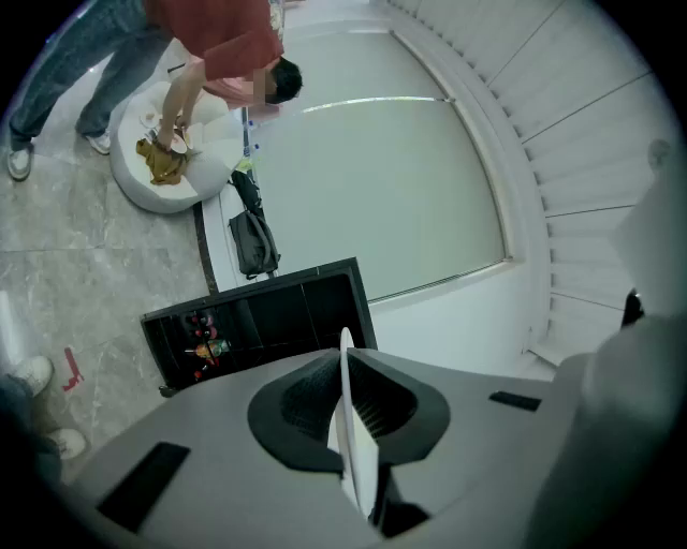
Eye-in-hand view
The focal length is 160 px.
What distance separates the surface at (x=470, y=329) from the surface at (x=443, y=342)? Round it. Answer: 25 centimetres
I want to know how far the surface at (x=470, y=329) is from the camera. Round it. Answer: 103 centimetres
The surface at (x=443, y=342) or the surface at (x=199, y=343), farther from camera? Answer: the surface at (x=443, y=342)
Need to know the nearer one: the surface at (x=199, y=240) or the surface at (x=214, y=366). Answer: the surface at (x=214, y=366)
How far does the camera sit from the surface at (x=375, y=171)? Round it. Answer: 112 centimetres
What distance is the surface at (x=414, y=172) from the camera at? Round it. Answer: 112 centimetres
